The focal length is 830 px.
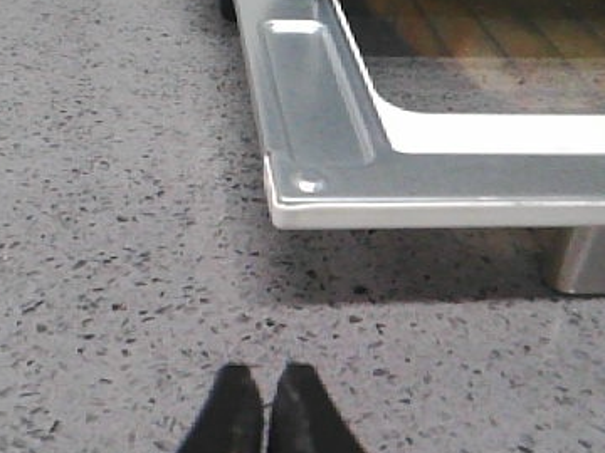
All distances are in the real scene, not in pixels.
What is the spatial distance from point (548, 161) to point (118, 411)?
106mm

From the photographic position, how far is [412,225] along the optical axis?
0.173 m

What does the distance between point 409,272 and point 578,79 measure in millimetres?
122

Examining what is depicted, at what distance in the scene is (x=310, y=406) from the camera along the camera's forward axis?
9.9 cm

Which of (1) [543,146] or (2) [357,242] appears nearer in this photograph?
(1) [543,146]

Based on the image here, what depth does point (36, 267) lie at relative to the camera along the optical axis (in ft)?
0.648

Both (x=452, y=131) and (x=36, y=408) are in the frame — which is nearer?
(x=36, y=408)

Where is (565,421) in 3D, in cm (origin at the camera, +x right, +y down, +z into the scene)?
(5.2, 3.9, 17.1)

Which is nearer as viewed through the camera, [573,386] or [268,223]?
[573,386]

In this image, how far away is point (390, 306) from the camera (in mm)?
194

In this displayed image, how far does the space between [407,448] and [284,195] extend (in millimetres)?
55

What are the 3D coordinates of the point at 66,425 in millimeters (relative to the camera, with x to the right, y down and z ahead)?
(-46, 39, 162)

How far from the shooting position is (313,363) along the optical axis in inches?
7.04

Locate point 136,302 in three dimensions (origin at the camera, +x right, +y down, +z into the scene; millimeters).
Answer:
(-38, 18, 190)

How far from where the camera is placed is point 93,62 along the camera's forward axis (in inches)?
11.13

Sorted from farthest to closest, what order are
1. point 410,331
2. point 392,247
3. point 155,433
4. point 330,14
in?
point 330,14
point 392,247
point 410,331
point 155,433

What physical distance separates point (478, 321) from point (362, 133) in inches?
1.98

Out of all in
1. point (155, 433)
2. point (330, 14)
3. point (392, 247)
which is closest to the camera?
point (155, 433)

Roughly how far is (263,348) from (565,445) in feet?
0.208

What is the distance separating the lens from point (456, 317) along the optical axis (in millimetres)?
192

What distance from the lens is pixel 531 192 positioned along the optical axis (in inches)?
6.87

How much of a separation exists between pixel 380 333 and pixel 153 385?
0.168 feet

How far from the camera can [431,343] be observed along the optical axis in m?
0.186
